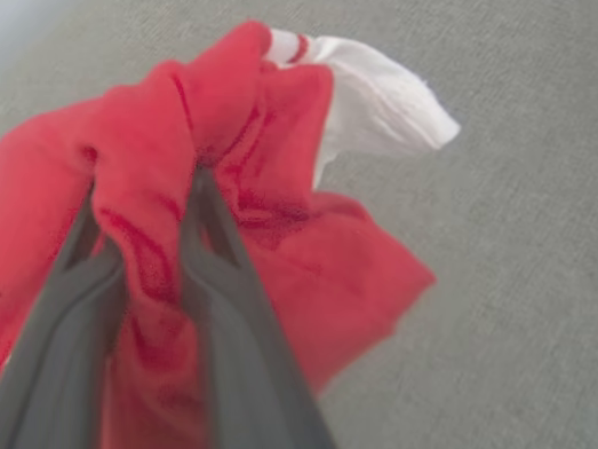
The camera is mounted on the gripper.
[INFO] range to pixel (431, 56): 315 mm.
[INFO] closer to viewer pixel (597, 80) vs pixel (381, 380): Pixel (381, 380).
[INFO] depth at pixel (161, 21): 330 mm.
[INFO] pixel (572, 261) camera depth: 278 mm.
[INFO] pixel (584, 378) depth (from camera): 261 mm.
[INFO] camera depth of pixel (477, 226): 280 mm.
